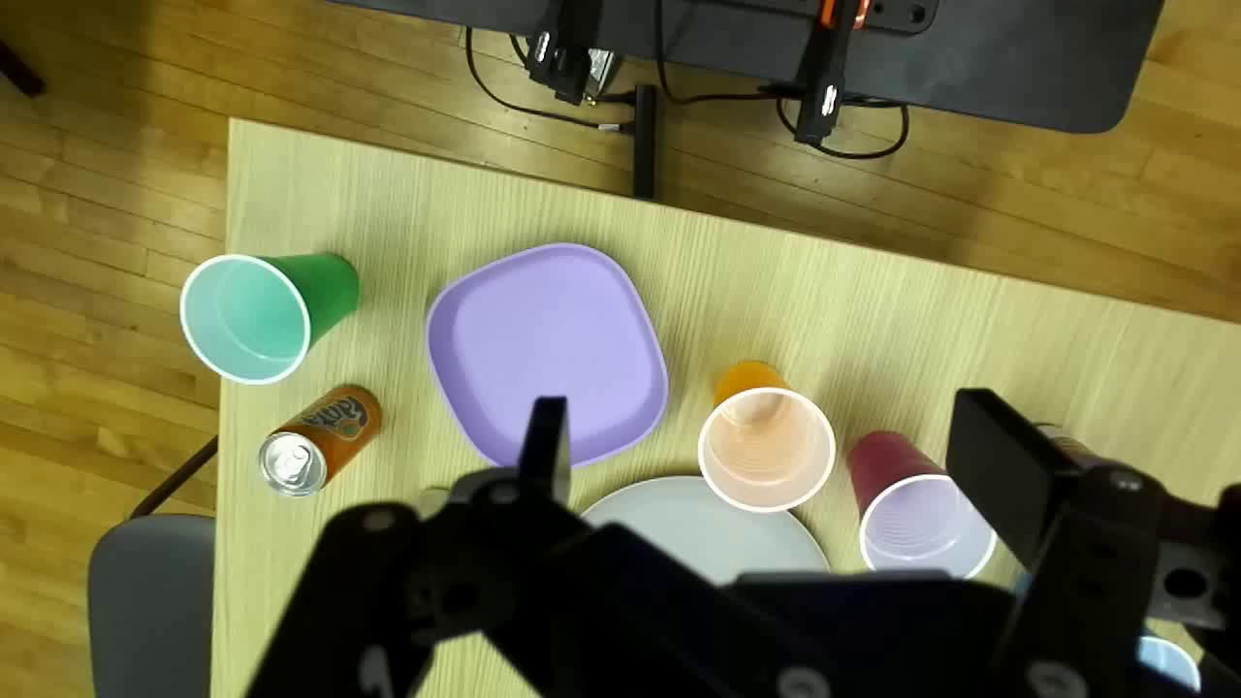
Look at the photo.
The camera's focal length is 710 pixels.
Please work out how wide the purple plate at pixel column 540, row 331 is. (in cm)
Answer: 18.3
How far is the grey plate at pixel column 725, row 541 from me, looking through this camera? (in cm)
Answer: 63.3
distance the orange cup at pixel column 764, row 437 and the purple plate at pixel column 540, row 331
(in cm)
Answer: 20.8
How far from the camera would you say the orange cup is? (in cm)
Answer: 59.2
